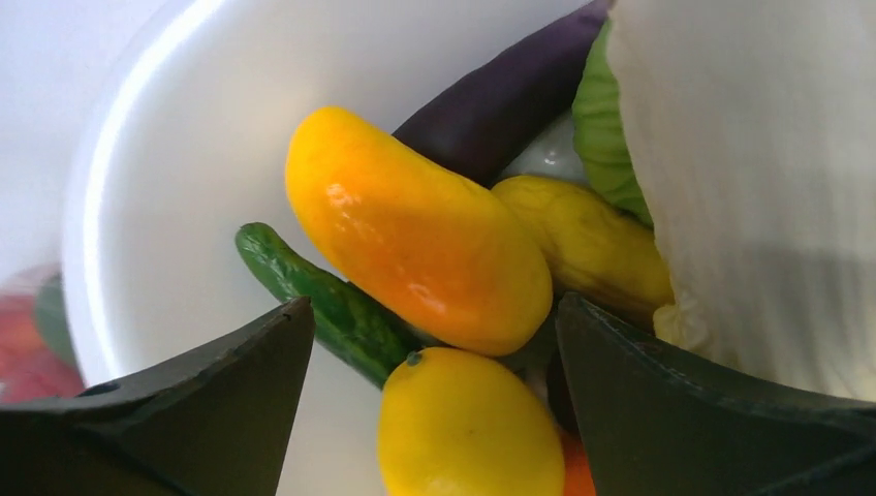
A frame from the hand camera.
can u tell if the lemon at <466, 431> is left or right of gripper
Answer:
I'd say right.
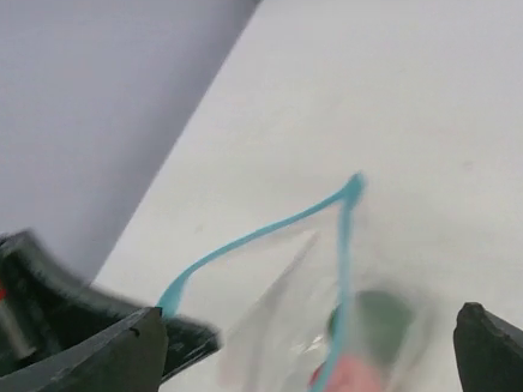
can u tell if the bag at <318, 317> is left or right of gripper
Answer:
I'd say right.
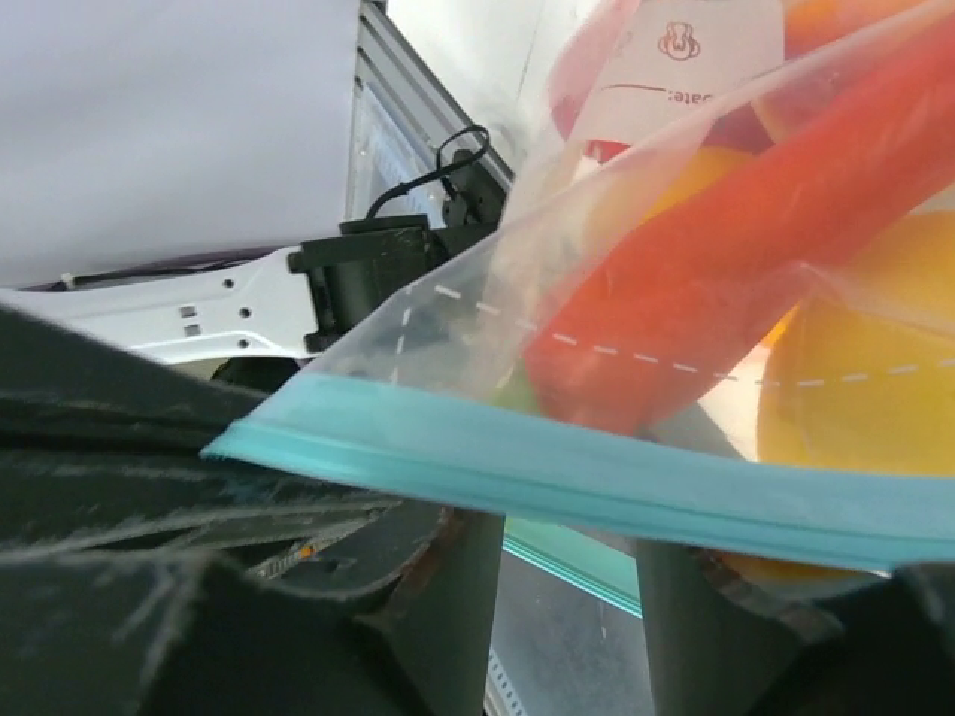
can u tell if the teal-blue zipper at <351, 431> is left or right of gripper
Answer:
I'd say left.
